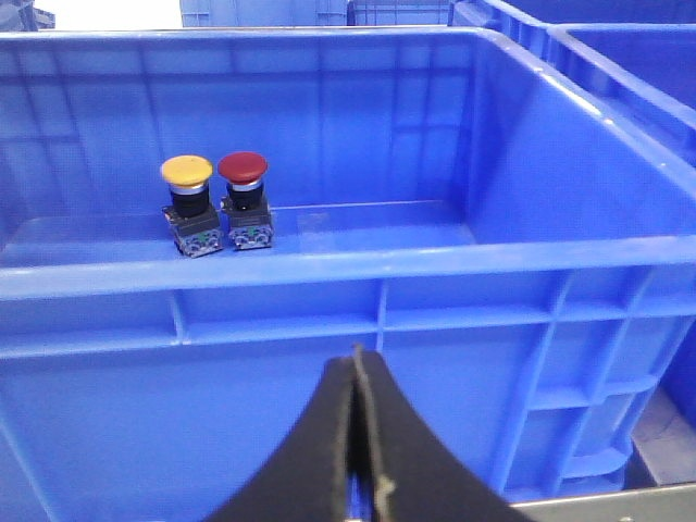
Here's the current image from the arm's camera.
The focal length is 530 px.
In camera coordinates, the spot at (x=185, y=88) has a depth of 41.8 cm.
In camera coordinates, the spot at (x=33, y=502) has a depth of 21.1 cm.
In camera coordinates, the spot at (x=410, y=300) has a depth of 17.8 cm.
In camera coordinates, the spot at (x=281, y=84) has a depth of 42.3 cm.
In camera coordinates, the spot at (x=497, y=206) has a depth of 39.5 cm.
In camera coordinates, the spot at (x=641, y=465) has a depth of 29.8 cm.
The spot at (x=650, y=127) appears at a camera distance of 29.3 cm.
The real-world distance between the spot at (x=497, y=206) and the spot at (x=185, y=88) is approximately 25.7 cm.
